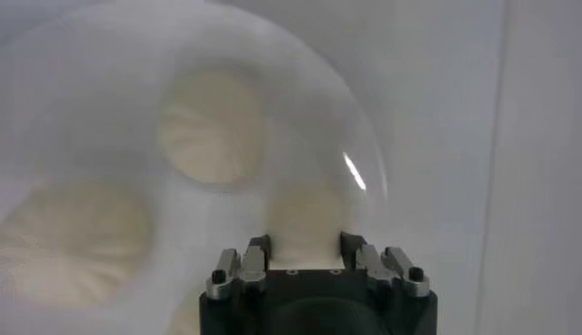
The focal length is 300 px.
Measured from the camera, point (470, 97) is 35.4 cm away.
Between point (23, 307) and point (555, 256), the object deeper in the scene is point (555, 256).
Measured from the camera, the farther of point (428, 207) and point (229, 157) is point (428, 207).
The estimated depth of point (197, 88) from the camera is 23.2 cm.
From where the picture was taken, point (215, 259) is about 24.7 cm away.
